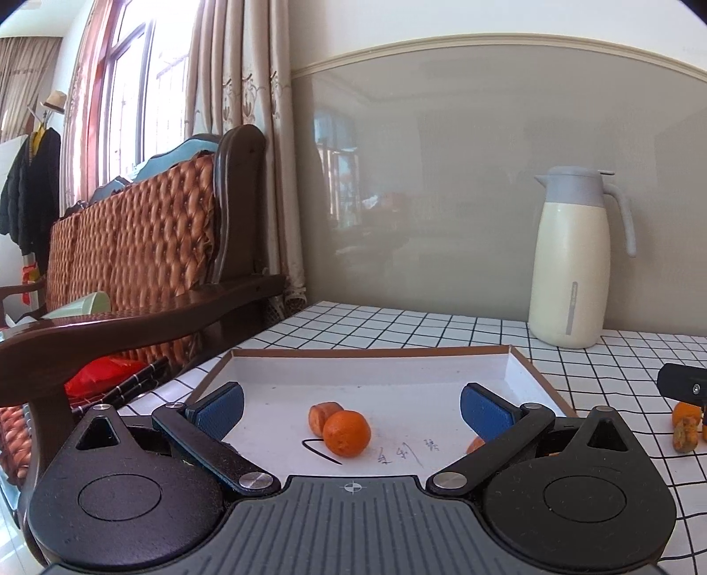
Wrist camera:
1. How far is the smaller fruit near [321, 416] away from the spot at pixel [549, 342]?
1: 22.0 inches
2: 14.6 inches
2
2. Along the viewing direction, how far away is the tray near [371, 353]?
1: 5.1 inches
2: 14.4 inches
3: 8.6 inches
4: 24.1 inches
2
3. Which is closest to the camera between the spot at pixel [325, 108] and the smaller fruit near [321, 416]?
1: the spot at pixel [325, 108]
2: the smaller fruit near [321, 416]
2
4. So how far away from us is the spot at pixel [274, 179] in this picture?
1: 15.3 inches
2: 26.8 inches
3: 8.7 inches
2
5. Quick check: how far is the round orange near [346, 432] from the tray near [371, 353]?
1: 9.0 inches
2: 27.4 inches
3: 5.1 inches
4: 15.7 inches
3
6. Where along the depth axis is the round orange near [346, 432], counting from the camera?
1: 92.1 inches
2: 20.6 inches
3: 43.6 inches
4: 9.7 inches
4
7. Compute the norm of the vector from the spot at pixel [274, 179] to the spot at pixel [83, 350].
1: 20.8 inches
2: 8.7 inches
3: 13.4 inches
1
